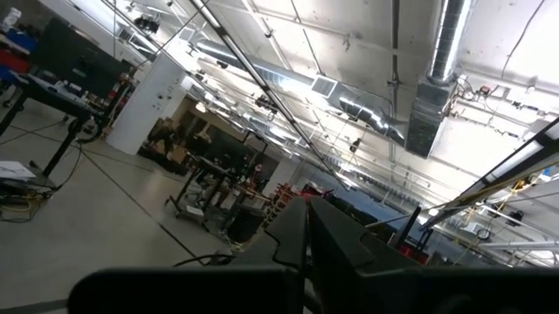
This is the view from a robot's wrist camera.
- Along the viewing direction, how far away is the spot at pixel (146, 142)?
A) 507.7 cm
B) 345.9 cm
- A
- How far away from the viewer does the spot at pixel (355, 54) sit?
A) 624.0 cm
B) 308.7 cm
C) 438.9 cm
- B
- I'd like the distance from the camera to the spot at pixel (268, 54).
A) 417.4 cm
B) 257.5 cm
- A
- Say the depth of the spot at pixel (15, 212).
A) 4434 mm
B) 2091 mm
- B
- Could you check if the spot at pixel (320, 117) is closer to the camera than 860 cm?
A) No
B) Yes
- B
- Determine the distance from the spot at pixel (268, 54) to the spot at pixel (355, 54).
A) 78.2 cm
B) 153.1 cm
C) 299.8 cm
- B
